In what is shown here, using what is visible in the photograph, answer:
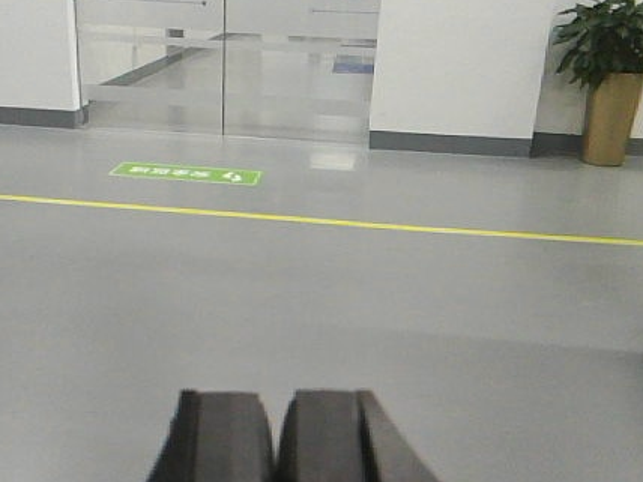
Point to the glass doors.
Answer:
[223, 27]

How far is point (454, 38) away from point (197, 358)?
297.5 cm

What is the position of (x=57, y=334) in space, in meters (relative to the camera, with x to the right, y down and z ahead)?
(-0.759, 0.270, 2.103)

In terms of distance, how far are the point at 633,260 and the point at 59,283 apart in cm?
210.6

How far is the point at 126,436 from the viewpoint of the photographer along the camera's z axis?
1.672 m

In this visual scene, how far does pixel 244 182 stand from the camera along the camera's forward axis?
3.683 meters

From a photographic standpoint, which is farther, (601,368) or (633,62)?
(633,62)

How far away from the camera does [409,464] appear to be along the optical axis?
0.095 meters

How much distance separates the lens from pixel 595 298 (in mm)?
2561

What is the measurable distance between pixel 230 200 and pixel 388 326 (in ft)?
4.415

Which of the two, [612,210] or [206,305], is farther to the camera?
[612,210]

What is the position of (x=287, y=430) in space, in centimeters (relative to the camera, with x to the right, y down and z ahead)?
(-0.6, 3.4, 13.3)

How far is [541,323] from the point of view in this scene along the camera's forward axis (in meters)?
2.355

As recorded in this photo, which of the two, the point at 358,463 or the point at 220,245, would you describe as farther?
the point at 220,245

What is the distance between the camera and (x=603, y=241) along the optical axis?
3062mm

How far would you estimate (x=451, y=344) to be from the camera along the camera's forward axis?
86.03 inches

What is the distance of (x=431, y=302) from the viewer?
2.455 metres
